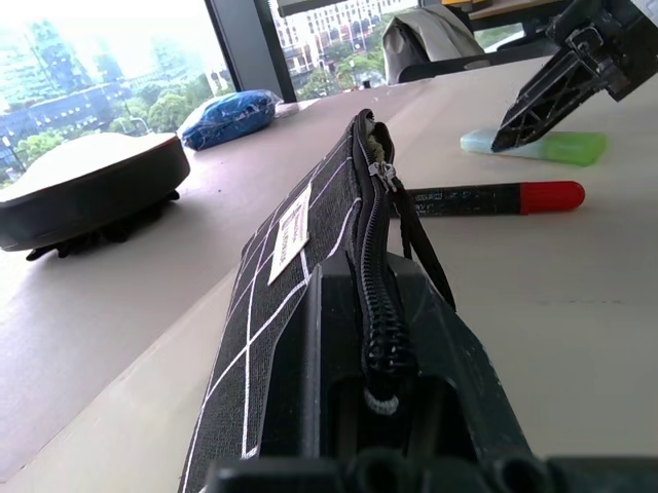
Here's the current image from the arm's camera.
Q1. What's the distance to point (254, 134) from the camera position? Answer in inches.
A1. 24.6

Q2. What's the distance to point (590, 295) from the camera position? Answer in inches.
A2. 6.7

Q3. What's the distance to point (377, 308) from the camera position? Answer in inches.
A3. 2.7

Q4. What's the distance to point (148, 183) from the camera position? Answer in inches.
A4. 14.5

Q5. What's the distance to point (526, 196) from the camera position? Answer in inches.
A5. 8.8

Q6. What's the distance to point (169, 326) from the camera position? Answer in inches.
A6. 9.2

